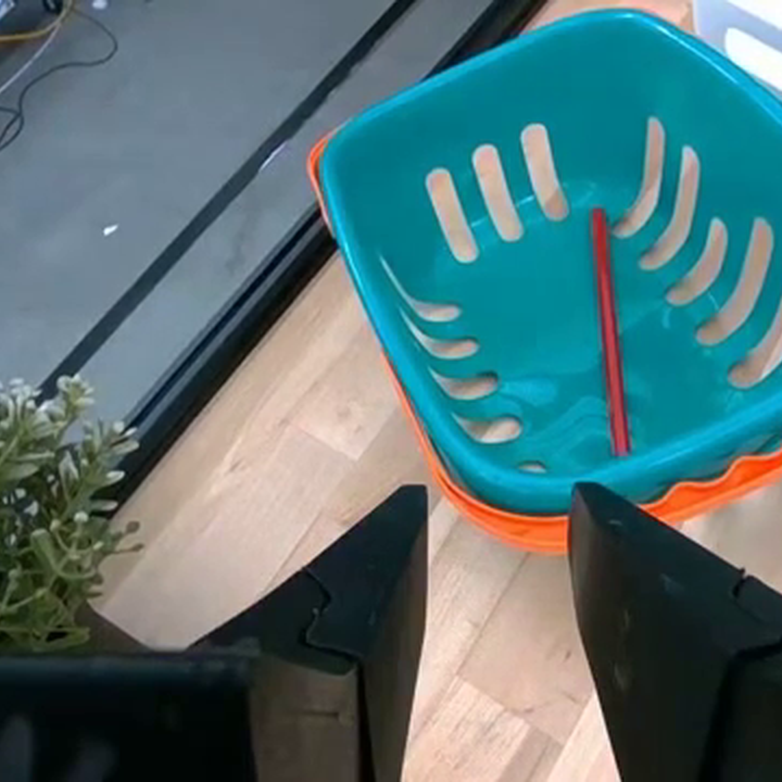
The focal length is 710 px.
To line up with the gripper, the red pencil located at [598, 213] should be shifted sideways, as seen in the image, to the left.
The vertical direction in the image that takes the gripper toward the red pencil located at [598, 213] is up.
